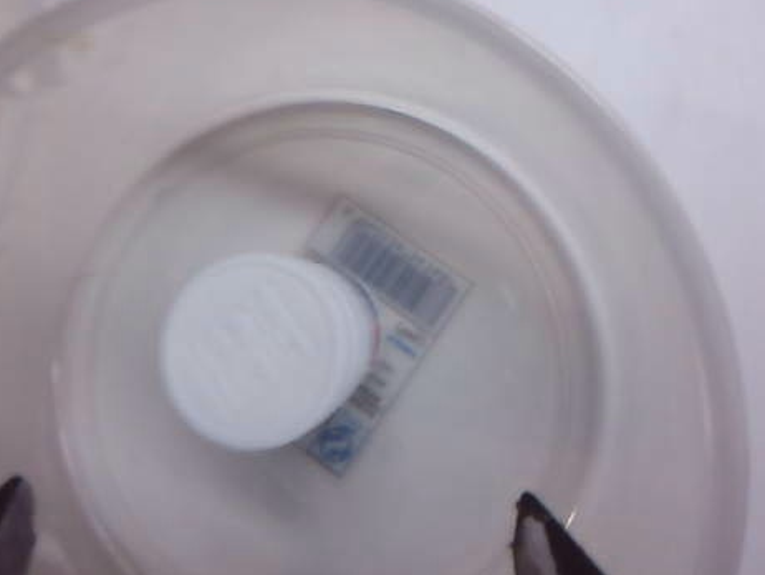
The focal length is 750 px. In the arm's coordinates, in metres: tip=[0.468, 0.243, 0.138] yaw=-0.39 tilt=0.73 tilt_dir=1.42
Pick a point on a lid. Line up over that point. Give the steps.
Lid: at (330, 113)
Going straight down, the gripper lands at: (388, 403)
Error right in the image ≈ -0.016 m
Error up in the image ≈ 0.075 m
Image right, in the arm's axes = (cos(yaw), sin(yaw)) = (cos(-0.39), sin(-0.39)) = (0.925, -0.380)
Image up, in the arm's axes = (-sin(yaw), cos(yaw)) = (0.380, 0.925)
Move = error right · image right + error up · image up = -0.016 · (0.925, -0.380) + 0.075 · (0.380, 0.925) = (0.014, 0.075) m
New position = tip + move = (0.468, 0.243) + (0.014, 0.075) = (0.482, 0.318) m
Distance to move = √(0.014² + 0.075²) = 0.076 m
Lined up before the move (within 0.02 m)? 0.076 ≥ 0.02, so no
